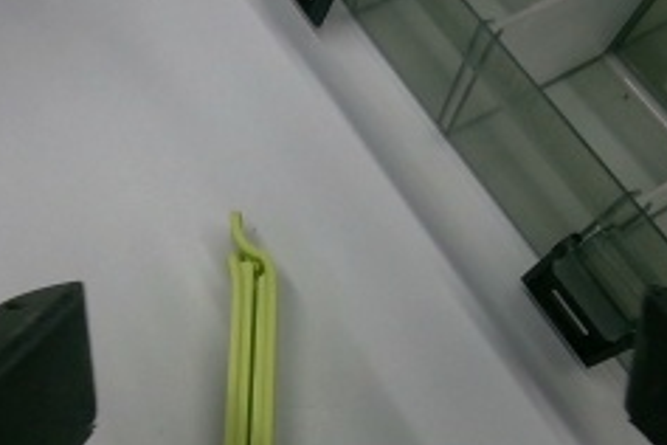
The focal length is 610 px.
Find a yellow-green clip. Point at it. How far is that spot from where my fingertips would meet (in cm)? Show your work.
Where the fingertips would meet: at (357, 308), depth ≈ 11.2 cm
Yellow-green clip: at (251, 370), depth ≈ 13.5 cm
Ahead = object depth − fingertip depth = 13.5 − 11.2 = 2.3 cm
Right of the fingertips ≈ -2.1 cm
Down from the fingertips ≈ 1.5 cm
Total distance = √(ahead² + right² + down²) = √(2.3² + (-2.1)² + 1.5²) = 3.5 cm
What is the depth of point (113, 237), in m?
0.155
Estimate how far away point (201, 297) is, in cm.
15.1
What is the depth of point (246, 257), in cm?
14.5
